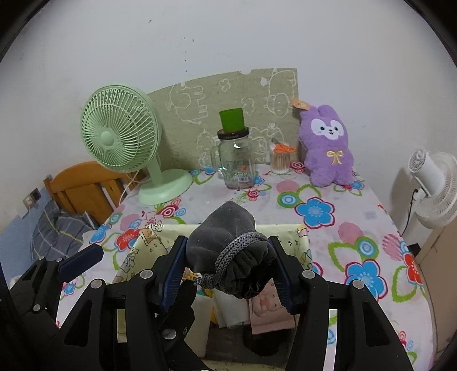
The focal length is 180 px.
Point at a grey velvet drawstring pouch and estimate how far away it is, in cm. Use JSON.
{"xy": [232, 256], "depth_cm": 8.3}
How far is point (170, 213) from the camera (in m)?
0.394
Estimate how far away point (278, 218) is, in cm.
32.0
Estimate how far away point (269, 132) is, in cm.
47.1
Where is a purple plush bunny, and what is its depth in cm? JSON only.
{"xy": [322, 133], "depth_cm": 35.1}
